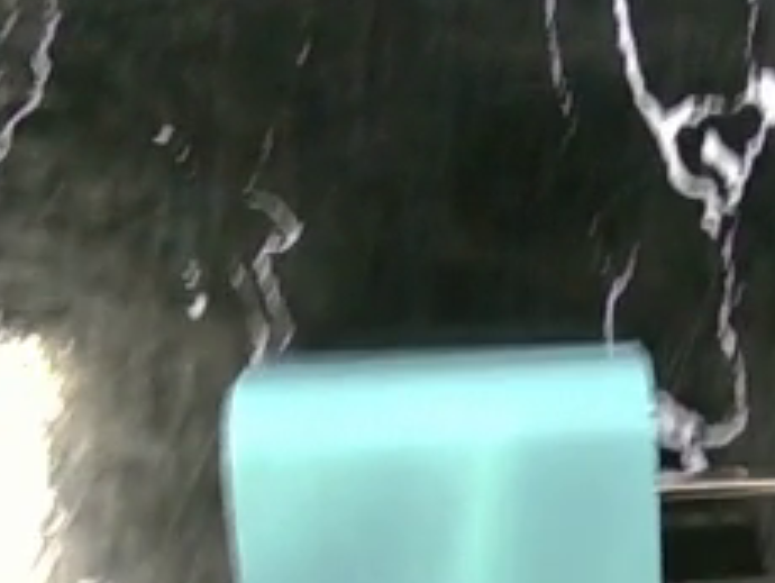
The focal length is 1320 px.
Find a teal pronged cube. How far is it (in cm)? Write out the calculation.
Position in the image: (443, 513)
Endpoints: (234, 568), (658, 549)
Apparent span = sqrt((658 - 234)^2 + (568 - 549)^2) = 424 px
Real span ≈ 4.0 cm
Depth = focal length * real span / apparent span = 1320 * 4.0 / 424 = 12.5 cm
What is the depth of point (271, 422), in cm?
12.6
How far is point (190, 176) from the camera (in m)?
0.147
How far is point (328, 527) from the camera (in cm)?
12.4
